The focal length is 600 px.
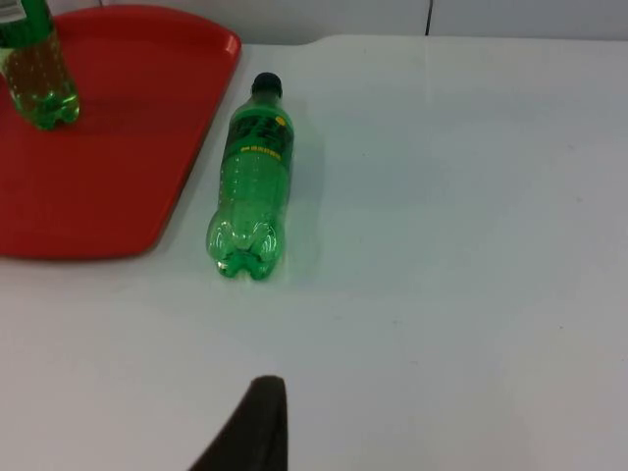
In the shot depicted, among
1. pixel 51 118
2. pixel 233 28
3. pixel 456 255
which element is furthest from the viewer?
pixel 233 28

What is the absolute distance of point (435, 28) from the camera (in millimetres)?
713

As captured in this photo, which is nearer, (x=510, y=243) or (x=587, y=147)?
(x=510, y=243)

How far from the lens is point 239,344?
1.476ft

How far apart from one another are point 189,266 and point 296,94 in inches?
10.03

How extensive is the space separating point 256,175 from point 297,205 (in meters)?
0.06

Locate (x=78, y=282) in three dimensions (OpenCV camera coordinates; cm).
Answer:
(-19.0, 2.4, 49.1)

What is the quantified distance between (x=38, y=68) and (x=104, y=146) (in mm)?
90

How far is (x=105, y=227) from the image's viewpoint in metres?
0.52

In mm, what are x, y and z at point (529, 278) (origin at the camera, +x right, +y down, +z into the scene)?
(176, 21, 488)

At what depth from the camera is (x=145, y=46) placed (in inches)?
28.05

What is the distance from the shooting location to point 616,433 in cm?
40.3

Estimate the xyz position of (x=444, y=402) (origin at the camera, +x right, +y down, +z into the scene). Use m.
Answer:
(0.091, 0.105, 0.418)

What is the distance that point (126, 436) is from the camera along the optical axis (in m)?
0.41

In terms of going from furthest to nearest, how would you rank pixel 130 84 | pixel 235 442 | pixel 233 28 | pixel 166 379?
pixel 233 28 → pixel 130 84 → pixel 166 379 → pixel 235 442

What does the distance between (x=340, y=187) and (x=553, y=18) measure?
352 mm

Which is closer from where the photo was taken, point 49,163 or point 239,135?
point 239,135

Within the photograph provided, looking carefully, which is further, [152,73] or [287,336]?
[152,73]

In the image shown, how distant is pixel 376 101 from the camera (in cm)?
64.5

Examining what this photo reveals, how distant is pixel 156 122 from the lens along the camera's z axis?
61.9 centimetres

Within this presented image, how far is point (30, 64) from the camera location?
55.9cm

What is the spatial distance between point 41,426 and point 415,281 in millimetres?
295

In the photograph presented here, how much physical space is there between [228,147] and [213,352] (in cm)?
18.6
